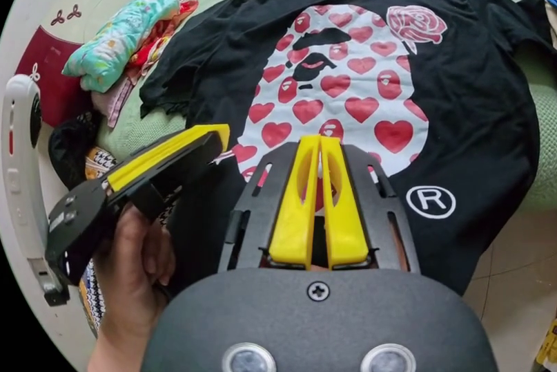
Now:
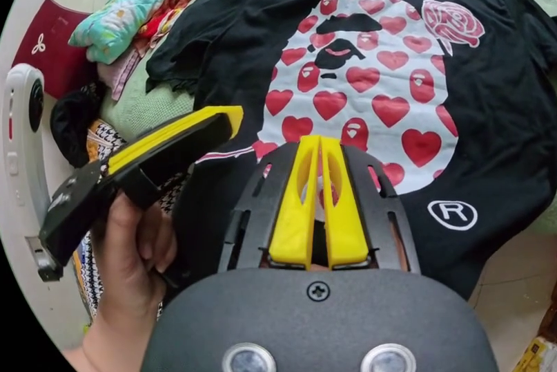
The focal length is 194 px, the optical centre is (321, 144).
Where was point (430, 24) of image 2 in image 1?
[394, 29]
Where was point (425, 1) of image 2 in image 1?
[389, 8]
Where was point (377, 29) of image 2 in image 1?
[346, 40]
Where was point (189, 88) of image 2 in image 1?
[181, 111]
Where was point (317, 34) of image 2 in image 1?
[293, 51]
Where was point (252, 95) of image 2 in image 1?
[238, 111]
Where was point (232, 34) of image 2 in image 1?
[217, 58]
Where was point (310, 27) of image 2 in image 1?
[287, 45]
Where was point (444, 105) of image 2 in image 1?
[411, 99]
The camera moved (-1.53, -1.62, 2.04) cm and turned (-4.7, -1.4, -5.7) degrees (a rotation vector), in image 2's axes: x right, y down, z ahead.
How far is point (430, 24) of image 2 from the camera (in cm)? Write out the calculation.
In image 1: (394, 29)
Lens distortion: too large to triangulate
Estimated depth ≈ 21.2 cm
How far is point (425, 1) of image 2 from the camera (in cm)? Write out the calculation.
In image 1: (389, 8)
Lens distortion: too large to triangulate
Estimated depth ≈ 22.1 cm
